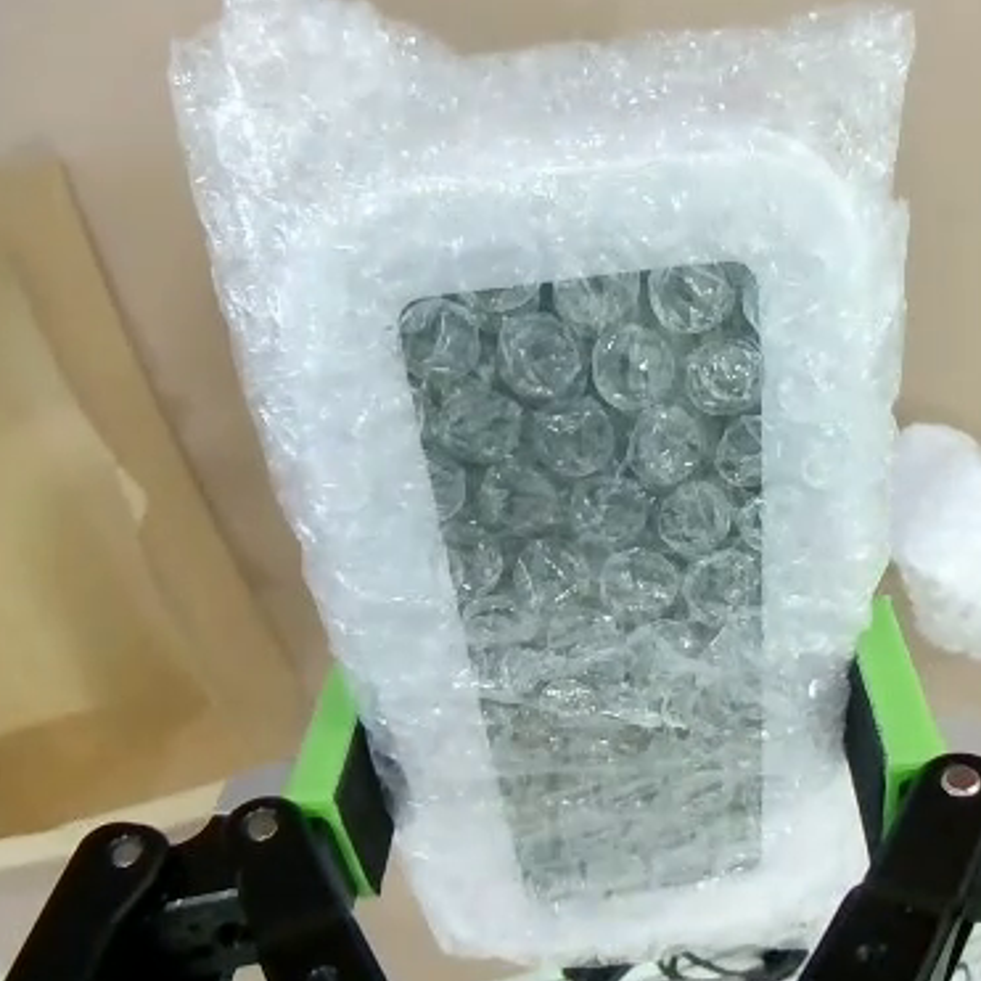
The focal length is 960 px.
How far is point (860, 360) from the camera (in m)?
0.11
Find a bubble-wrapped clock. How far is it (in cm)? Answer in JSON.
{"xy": [564, 300], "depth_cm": 10.1}
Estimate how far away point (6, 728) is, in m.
0.38
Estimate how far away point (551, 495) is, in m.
0.11
